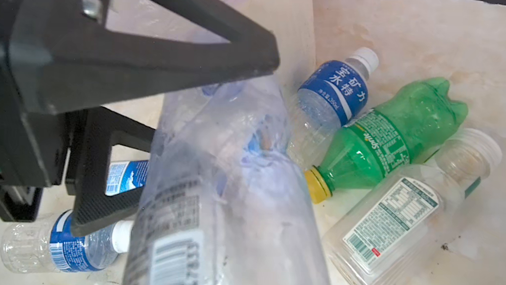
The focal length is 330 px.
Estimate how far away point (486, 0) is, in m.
0.422
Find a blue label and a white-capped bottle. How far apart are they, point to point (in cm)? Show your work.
Blue label: at (335, 82), depth ≈ 34.0 cm
White-capped bottle: at (41, 247), depth ≈ 35.5 cm
Difference in the image plane ≈ 34.9 cm
Depth difference = 35.5 − 34.0 = 1.5 cm
Straight-line distance = √(difference in the image plane² + depth difference²) = √(34.9² + 1.5²) = 34.9 cm
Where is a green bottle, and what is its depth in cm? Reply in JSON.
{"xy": [417, 119], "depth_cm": 30.7}
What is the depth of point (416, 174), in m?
0.273
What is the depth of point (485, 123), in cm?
33.2
